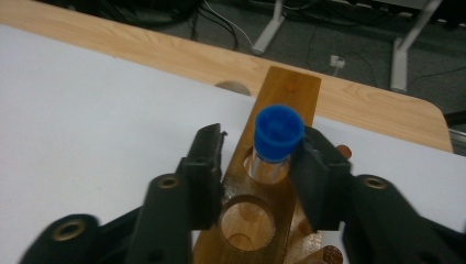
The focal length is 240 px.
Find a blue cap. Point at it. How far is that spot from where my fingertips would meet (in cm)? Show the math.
Where the fingertips would meet: at (251, 145), depth ≈ 11.2 cm
Blue cap: at (278, 132), depth ≈ 7.3 cm
Forward = object depth − fingertip depth = 7.3 − 11.2 = -3.9 cm
Right of the fingertips ≈ 0.5 cm
Down from the fingertips ≈ -0.6 cm
Straight-line distance = √(forward² + right² + down²) = √((-3.9)² + 0.5² + (-0.6)²) = 4.0 cm
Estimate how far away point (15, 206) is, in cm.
18.6
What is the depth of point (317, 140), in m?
0.085
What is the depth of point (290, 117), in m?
0.071
